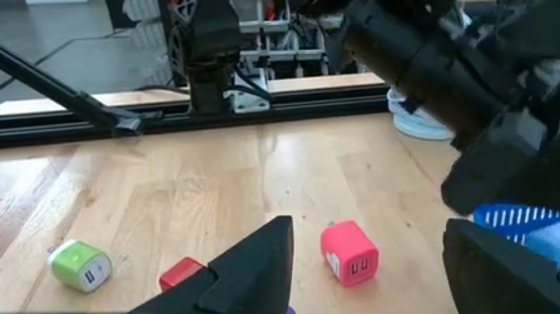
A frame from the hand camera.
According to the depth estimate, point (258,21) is 215.3 cm from the camera.
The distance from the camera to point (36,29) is 453.7 cm.
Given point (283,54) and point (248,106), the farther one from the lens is point (283,54).
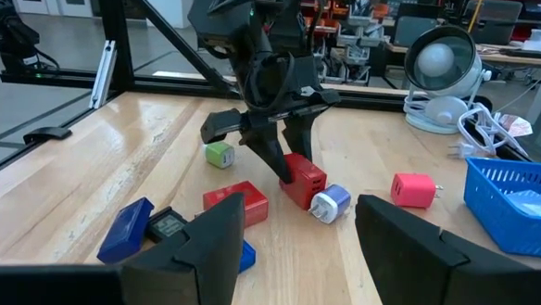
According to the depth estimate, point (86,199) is 34.0 cm from the camera.
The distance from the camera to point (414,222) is 7.8 cm.
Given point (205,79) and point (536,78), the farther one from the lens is point (536,78).
